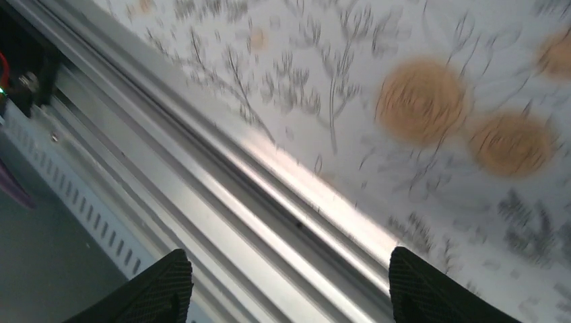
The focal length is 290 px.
Tell me the end-effector-frame translation to the sheet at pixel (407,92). Answer in cm. Round it. Spell it out.
right five centimetres / up four centimetres / forward seven centimetres
